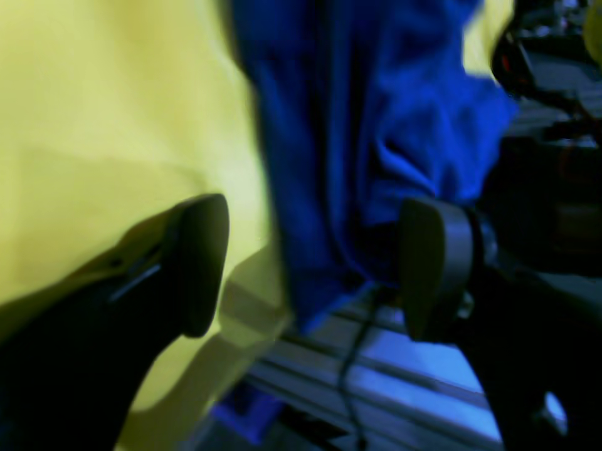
- What depth would a depth sensor at the camera report for pixel (39, 165)? Don't use digits.
- Eighty-one millimetres.
- What's the spatial distance between pixel (95, 232) and pixel (295, 252)? Don't use digits.
- Seventy-five millimetres.
- which one is more distant pixel (295, 252) or pixel (133, 24)
- Pixel (295, 252).
- Please report the distance between the lens and pixel (37, 234). Don't use digits.
- Eighty-three millimetres.
- Need depth of pixel (95, 232) from the camera. Don't use digits.
- Ninety-two millimetres.
